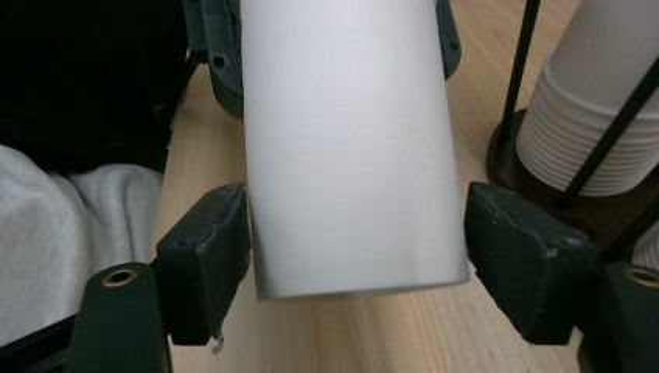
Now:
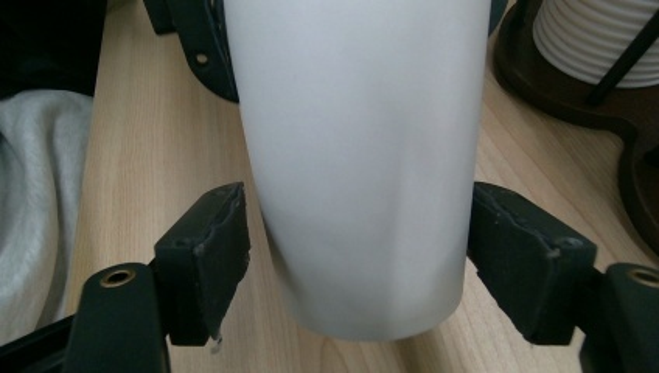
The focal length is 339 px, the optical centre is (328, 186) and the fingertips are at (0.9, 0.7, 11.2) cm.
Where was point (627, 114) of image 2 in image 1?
[589, 218]
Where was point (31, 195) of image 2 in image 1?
[116, 246]
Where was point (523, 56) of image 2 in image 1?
[508, 163]
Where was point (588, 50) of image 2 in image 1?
[559, 159]
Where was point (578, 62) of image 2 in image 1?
[552, 171]
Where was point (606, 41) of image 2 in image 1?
[573, 150]
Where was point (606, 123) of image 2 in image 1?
[575, 223]
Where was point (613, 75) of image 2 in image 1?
[577, 181]
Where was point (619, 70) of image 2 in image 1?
[582, 177]
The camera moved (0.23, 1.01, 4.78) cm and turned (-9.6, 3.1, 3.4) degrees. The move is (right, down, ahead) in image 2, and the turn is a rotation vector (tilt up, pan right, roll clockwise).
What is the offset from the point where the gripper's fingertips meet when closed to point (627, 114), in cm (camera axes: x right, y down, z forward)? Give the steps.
In image 1: (589, 218)
Lens distortion: small
Corrected for the turn = (589, 218) rotated by (9.6, -3.1, -3.4) degrees = (561, 146)
Shift in x = 561 − 627 = -66 px
Pixels from centre = 561 − 328 = 233 px
Depth = (focal length × move right − pixels from centre × move ahead) / shift = (339 × 0.23 − 233 × 4.78) / (-66) = (77.97 − 1113.74) / (-66) = -1035.77 / (-66) = 15.7 cm
Right of the camera = (x − centre x) × depth / focal length = (627 − 328) × 15.7 / 339 = 13.8 cm
Down from the camera = (y − centre y) × depth / focal length = (114 − 186) × 15.7 / 339 = -3.3 cm
Offset = (right, down, depth) − fingertips = (13.8, -3.3, 15.7) − (0.9, 0.7, 11.2) = (12.9, -4.0, 4.5) cm
If I closed now, would that point be between the fingertips? no
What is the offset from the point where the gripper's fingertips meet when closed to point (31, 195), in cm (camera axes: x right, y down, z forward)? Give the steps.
In image 1: (116, 246)
Lens distortion: small
Corrected for the turn = (116, 246) rotated by (9.6, -3.1, -3.4) degrees = (96, 203)
Shift in x = 96 − 31 = 65 px
Pixels from centre = 96 − 328 = -232 px
Depth = (focal length × move right − pixels from centre × move ahead) / shift = (339 × 0.23 − (-232) × 4.78) / 65 = (77.97 − (-1108.96)) / 65 = 1186.93 / 65 = 18.3 cm
Right of the camera ≈ -16.2 cm
Down from the camera ≈ 0.5 cm
Offset = (right, down, depth) − fingertips = (-16.2, 0.5, 18.3) − (0.9, 0.7, 11.2) = (-17.1, -0.2, 7.1) cm
If I closed now, would that point be between the fingertips? no
